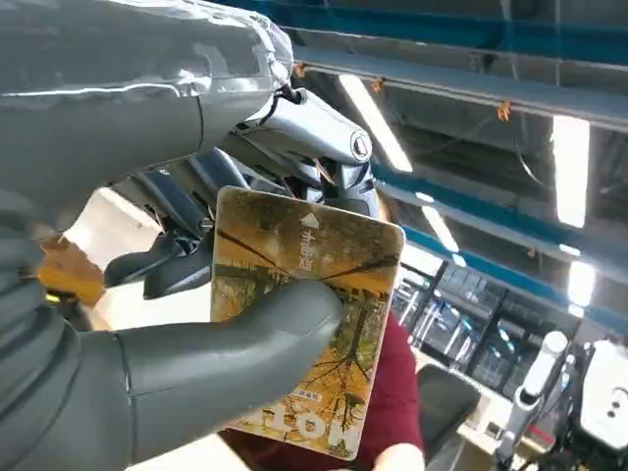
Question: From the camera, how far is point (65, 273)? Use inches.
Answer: Roughly 34.4 inches

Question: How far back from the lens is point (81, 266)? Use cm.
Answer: Roughly 92.3 centimeters

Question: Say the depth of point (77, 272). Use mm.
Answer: Roughly 901 millimeters

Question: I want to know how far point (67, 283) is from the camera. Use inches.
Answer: Roughly 34.3 inches

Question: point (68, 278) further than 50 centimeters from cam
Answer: Yep

